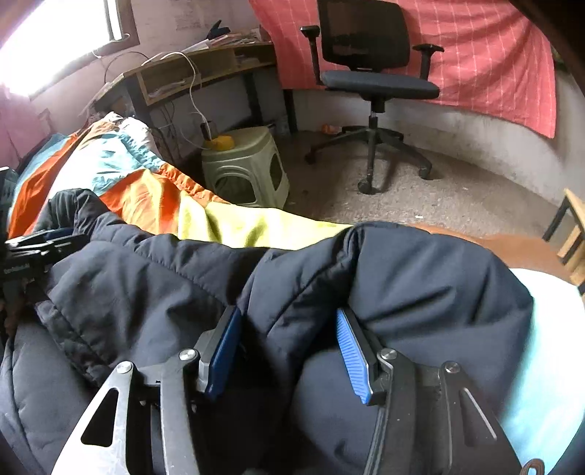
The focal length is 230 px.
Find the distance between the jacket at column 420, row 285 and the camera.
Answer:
8.5 cm
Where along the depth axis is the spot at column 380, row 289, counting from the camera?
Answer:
9.3 cm
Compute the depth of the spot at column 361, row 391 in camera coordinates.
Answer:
6.5 cm
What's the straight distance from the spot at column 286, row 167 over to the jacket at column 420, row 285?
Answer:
116.2 cm
